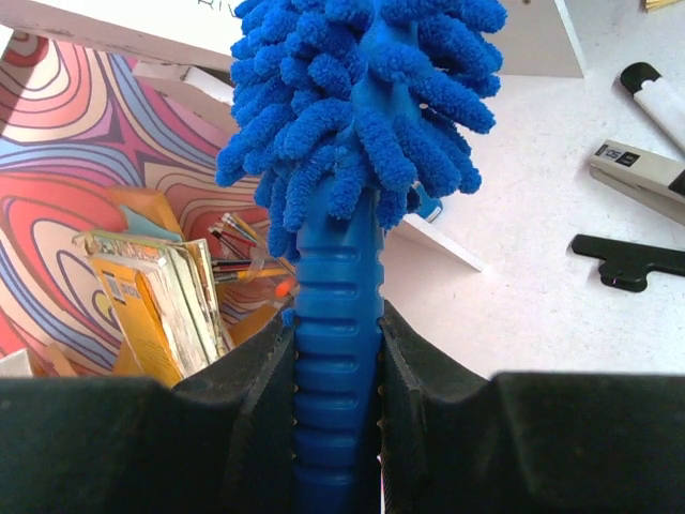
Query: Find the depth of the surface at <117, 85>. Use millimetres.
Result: 546 mm.
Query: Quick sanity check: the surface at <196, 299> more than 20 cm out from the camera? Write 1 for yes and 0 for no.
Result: 1
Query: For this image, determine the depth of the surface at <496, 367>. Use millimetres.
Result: 430 mm.
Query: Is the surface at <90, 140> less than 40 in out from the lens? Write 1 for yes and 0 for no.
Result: 1
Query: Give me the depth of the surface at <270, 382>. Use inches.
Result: 3.0 in.
